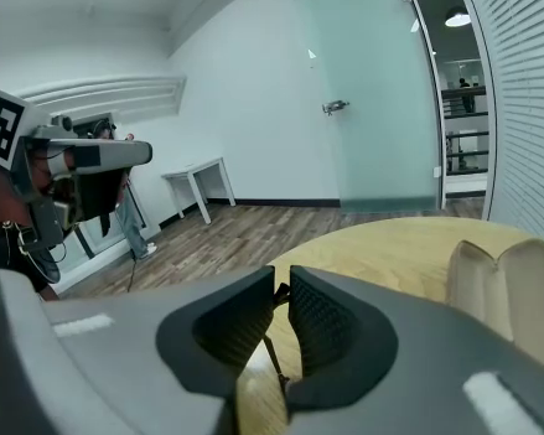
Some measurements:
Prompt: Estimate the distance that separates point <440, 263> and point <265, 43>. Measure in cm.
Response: 204.0 centimeters

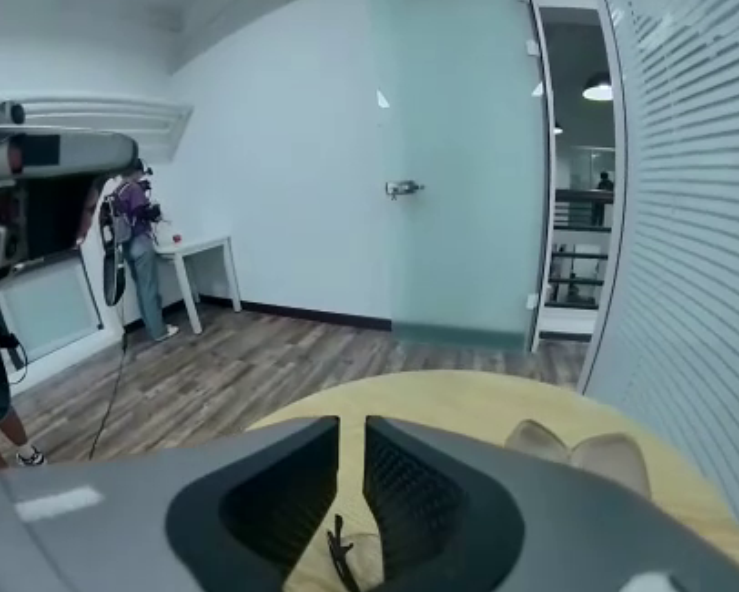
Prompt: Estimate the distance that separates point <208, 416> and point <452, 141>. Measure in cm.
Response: 197.3 centimeters

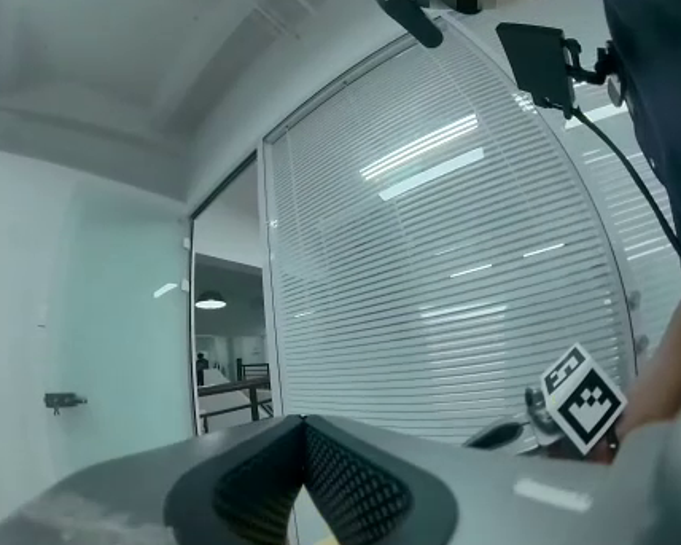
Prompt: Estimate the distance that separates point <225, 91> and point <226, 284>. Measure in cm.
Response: 191.4 centimeters

